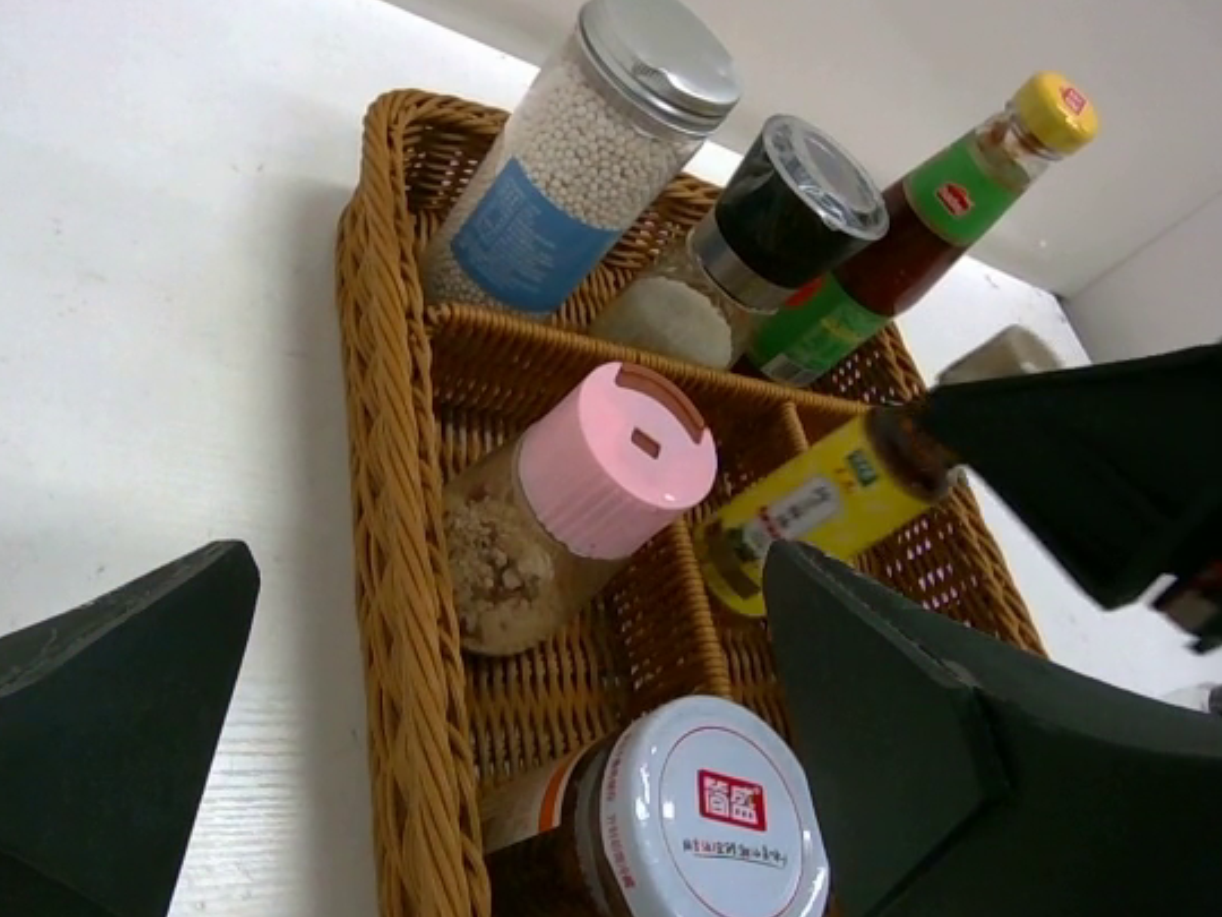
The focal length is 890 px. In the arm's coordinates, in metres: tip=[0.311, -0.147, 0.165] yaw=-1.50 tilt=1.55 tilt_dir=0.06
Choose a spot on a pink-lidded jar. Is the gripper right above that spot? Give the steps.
Pink-lidded jar: at (546, 517)
Where the gripper would land: (257, 802)
Error right in the picture ~ 0.045 m
Error up in the picture ~ 0.062 m
Picture right, in the arm's axes = (cos(yaw), sin(yaw)) = (cos(-1.50), sin(-1.50)) = (0.071, -0.997)
Picture up, in the arm's axes = (-sin(yaw), cos(yaw)) = (0.997, 0.071)
Move = error right * picture right + error up * picture up = 0.045 * (0.071, -0.997) + 0.062 * (0.997, 0.071) = (0.065, -0.040) m
Goal = tip + move = (0.311, -0.147) + (0.065, -0.040) = (0.376, -0.187) m
Length of the move = sqrt(0.065**2 + (-0.040)**2) = 0.076 m
Lined up (within 0.02 m)? 0.076 >= 0.02, so no
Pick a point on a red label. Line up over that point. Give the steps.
Red label: at (727, 800)
Where the gripper would land: (257, 802)
Error right in the picture ~ 0.087 m
Error up in the picture ~ -0.013 m
Picture right, in the arm's axes = (cos(yaw), sin(yaw)) = (cos(-1.50), sin(-1.50)) = (0.071, -0.997)
Picture up, in the arm's axes = (-sin(yaw), cos(yaw)) = (0.997, 0.071)
Move = error right * picture right + error up * picture up = 0.087 * (0.071, -0.997) + (-0.013) * (0.997, 0.071) = (-0.007, -0.088) m
Goal = tip + move = (0.311, -0.147) + (-0.007, -0.088) = (0.304, -0.235) m
Length of the move = sqrt((-0.007)**2 + (-0.088)**2) = 0.088 m
Lined up to begin with (within 0.02 m)? 0.088 >= 0.02, so no
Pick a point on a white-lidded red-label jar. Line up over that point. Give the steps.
White-lidded red-label jar: at (657, 859)
Where the gripper would land: (257, 802)
Error right in the picture ~ 0.066 m
Error up in the picture ~ -0.029 m
Picture right, in the arm's axes = (cos(yaw), sin(yaw)) = (cos(-1.50), sin(-1.50)) = (0.071, -0.997)
Picture up, in the arm's axes = (-sin(yaw), cos(yaw)) = (0.997, 0.071)
Move = error right * picture right + error up * picture up = 0.066 * (0.071, -0.997) + (-0.029) * (0.997, 0.071) = (-0.024, -0.068) m
Goal = tip + move = (0.311, -0.147) + (-0.024, -0.068) = (0.287, -0.215) m
Length of the move = sqrt((-0.024)**2 + (-0.068)**2) = 0.072 m
Lined up to begin with (within 0.02 m)? 0.072 >= 0.02, so no
